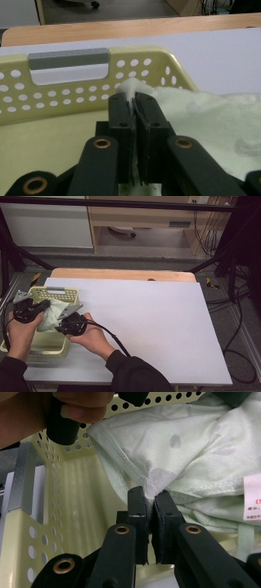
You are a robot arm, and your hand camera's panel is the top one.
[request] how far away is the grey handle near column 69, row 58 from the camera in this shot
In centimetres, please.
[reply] Roughly 19.7 centimetres
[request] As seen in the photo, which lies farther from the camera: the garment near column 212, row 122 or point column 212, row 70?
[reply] Point column 212, row 70
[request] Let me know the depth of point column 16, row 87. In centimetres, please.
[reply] Roughly 19.9 centimetres
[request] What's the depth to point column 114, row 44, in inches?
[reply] Roughly 14.2 inches
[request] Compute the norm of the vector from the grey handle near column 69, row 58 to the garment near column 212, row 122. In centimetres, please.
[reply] Roughly 14.6 centimetres
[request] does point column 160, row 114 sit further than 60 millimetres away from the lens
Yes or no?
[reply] Yes
